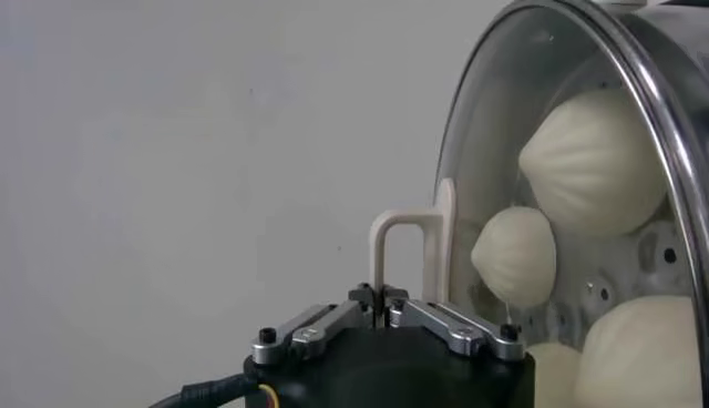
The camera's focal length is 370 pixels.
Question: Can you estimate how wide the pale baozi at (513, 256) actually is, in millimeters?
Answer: 60

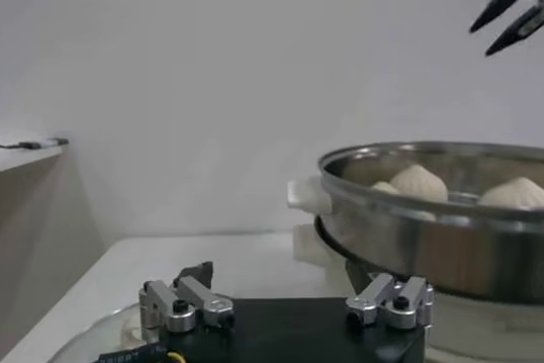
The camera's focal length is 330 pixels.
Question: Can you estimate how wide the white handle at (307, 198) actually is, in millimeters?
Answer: 43

